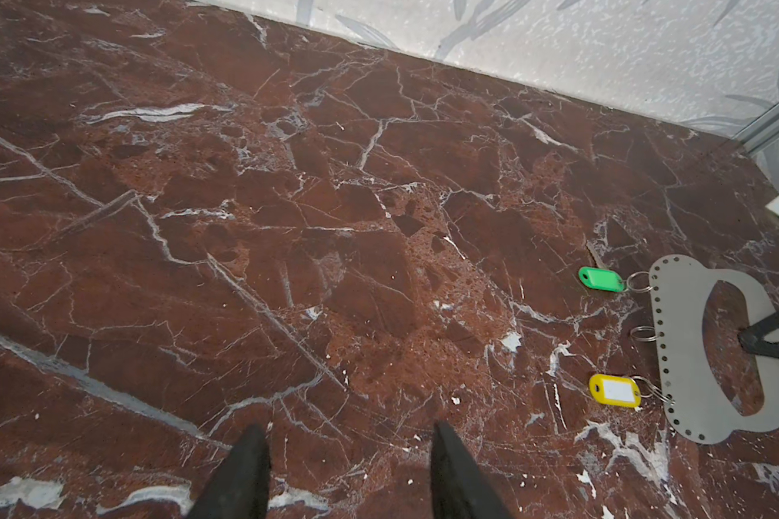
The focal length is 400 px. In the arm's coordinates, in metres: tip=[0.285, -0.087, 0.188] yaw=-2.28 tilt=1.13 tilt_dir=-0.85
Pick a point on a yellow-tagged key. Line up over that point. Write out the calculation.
Yellow-tagged key: pixel (615, 389)
Going straight down, the gripper lands at: (258, 505)
Offset right in the picture ≈ 0.287 m
Offset up in the picture ≈ 0.075 m
Picture right, in the arm's axes = (cos(yaw), sin(yaw)) = (cos(-2.28), sin(-2.28)) = (-0.651, -0.759)
Picture up, in the arm's axes = (-sin(yaw), cos(yaw)) = (0.759, -0.651)
Move = offset right × picture right + offset up × picture up = 0.287 × (-0.651, -0.759) + 0.075 × (0.759, -0.651) = (-0.130, -0.267) m
Goal = tip + move = (0.285, -0.087) + (-0.130, -0.267) = (0.155, -0.354) m
Length of the move = √((-0.130)² + (-0.267)²) = 0.297 m
Already lined up (within 0.02 m)? 0.297 ≥ 0.02, so no
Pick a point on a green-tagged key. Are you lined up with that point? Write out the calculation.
Green-tagged key: pixel (602, 279)
Going straight down, the gripper lands at: (258, 505)
Offset right in the picture ≈ 0.323 m
Offset up in the picture ≈ 0.178 m
Picture right, in the arm's axes = (cos(yaw), sin(yaw)) = (cos(-2.28), sin(-2.28)) = (-0.651, -0.759)
Picture up, in the arm's axes = (-sin(yaw), cos(yaw)) = (0.759, -0.651)
Move = offset right × picture right + offset up × picture up = 0.323 × (-0.651, -0.759) + 0.178 × (0.759, -0.651) = (-0.075, -0.361) m
Goal = tip + move = (0.285, -0.087) + (-0.075, -0.361) = (0.210, -0.448) m
Length of the move = √((-0.075)² + (-0.361)²) = 0.369 m
Lined up (within 0.02 m)? 0.369 ≥ 0.02, so no
